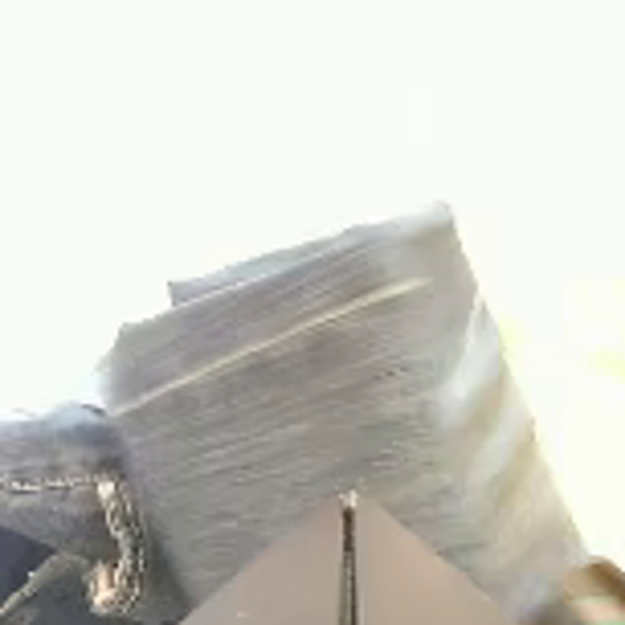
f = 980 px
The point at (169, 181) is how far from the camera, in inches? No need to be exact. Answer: About 19 inches.
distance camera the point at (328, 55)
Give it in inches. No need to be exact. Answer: Roughly 21 inches from the viewpoint.
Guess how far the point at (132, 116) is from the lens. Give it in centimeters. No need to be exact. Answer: I'd estimate 49 centimeters.
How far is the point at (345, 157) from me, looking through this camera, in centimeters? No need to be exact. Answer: About 54 centimeters from the camera.
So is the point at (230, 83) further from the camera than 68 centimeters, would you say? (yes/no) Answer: No
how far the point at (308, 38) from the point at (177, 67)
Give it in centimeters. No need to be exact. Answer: I'd say 8 centimeters.
